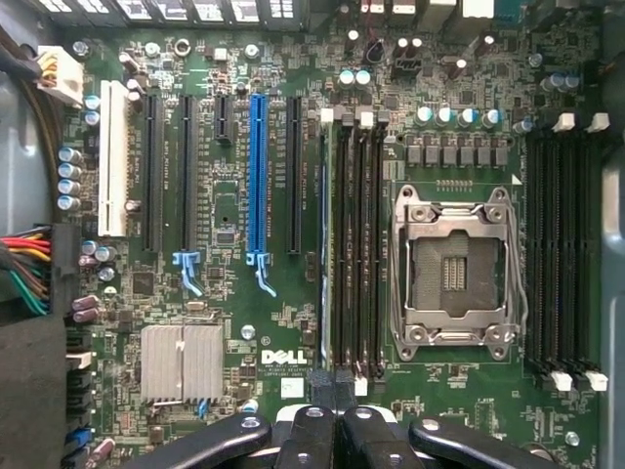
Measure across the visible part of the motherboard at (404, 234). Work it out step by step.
True size: about 31.0 cm
Edge pixels: (83, 234), (598, 235)
Apparent size = sqrt((598 - 83)^2 + (235 - 234)^2) = 515 px
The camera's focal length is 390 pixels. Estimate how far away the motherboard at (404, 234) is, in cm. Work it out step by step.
Distance from the camera = focal length * true size / apparent size = 390 * 31.0 / 515 = 23.5 cm
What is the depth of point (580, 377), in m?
0.21
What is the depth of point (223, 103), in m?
0.22
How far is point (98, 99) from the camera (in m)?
0.22
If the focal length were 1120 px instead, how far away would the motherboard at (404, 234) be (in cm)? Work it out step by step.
Distance from the camera = focal length * true size / apparent size = 1120 * 31.0 / 515 = 67.4 cm
